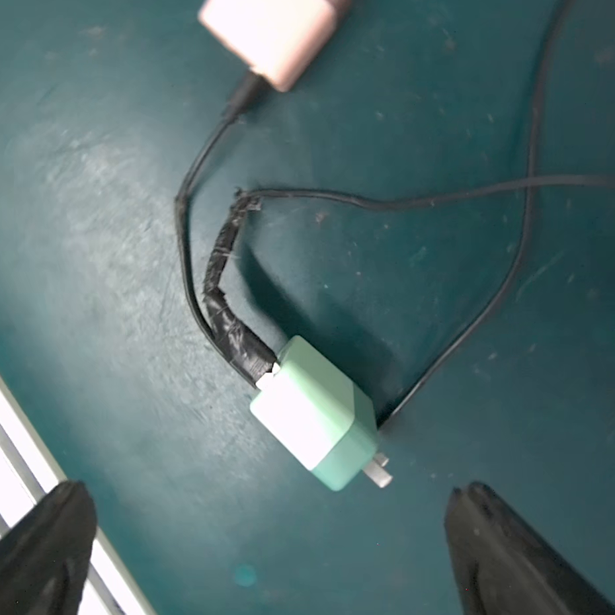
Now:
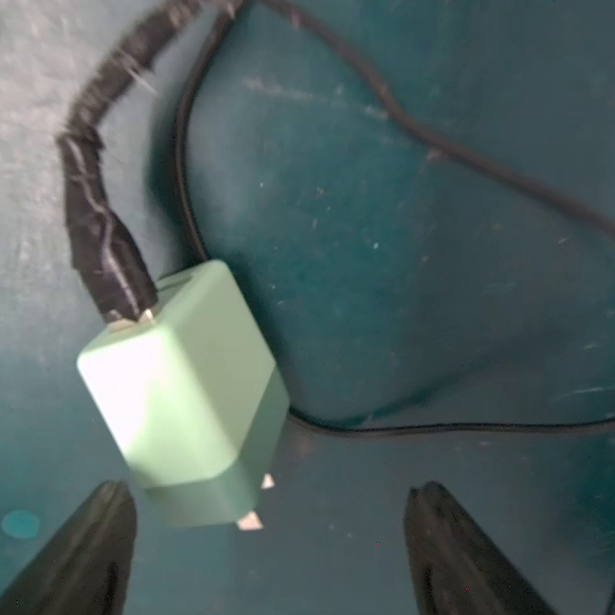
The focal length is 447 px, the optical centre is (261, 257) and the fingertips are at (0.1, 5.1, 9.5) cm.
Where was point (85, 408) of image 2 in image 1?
[237, 483]
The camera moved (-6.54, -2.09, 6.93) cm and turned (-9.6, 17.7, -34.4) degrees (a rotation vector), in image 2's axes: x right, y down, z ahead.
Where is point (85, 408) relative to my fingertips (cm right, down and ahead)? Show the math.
Same point in image 1: (237, 483)
Lens distortion: small, but non-square pixels can throw off triangulation
Depth by eye: about 14.0 cm
Right of the camera: about -5.6 cm
Down from the camera: about 4.4 cm
From the fingertips = (right, down, depth) - fingertips = (-5.6, 4.4, 14.0) - (0.1, 5.1, 9.5) = (-5.7, -0.7, 4.5) cm
Between the fingers? no
